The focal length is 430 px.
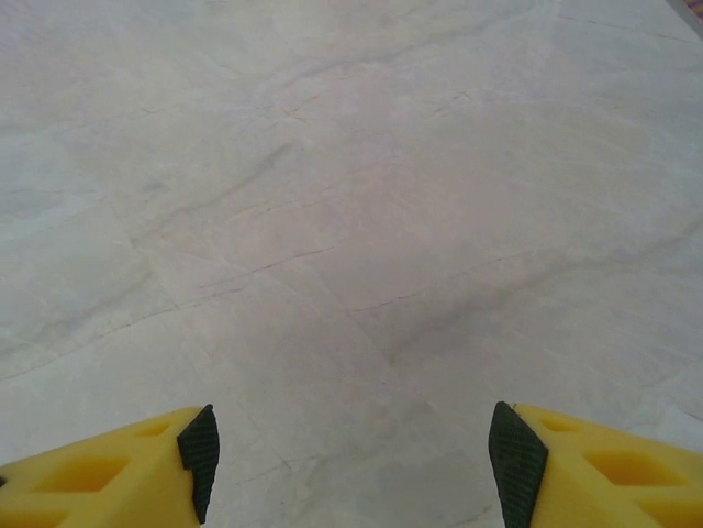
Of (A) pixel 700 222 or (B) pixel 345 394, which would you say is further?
(A) pixel 700 222

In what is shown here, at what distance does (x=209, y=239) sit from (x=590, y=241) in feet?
0.58

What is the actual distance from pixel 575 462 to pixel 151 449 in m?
0.07

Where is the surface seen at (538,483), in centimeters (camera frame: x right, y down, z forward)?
(3.2, 3.6, 7.0)

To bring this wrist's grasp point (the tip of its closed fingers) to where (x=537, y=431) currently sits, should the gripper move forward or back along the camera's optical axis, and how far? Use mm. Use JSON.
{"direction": "back", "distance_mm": 19}

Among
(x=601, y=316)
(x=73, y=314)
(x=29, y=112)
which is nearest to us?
(x=601, y=316)

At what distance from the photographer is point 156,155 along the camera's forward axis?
9.44 inches

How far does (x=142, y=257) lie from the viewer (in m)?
0.21

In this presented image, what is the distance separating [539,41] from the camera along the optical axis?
254 mm

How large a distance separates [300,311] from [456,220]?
83 mm

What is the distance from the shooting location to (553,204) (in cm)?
20.0

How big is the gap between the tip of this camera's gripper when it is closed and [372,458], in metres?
0.07

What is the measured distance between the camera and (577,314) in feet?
0.57

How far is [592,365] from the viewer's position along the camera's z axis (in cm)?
16.5

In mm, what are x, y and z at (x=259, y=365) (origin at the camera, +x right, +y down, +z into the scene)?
(-36, 41, 177)

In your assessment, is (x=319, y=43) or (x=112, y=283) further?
(x=319, y=43)

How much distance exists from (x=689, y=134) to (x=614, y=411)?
149 millimetres

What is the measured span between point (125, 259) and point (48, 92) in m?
0.15

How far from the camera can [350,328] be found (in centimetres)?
18.1

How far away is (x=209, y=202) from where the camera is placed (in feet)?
0.72

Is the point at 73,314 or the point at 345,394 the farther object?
the point at 73,314

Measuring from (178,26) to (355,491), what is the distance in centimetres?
31.0

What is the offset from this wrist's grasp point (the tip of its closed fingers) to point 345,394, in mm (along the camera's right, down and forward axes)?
(-2, 15, 76)

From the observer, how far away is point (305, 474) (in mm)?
156

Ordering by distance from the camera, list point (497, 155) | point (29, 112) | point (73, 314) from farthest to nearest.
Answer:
1. point (29, 112)
2. point (497, 155)
3. point (73, 314)

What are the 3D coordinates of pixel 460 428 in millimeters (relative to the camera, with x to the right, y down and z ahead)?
(42, 60, 158)

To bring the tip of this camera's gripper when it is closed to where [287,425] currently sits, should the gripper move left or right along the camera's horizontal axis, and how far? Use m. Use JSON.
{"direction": "left", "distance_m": 0.024}
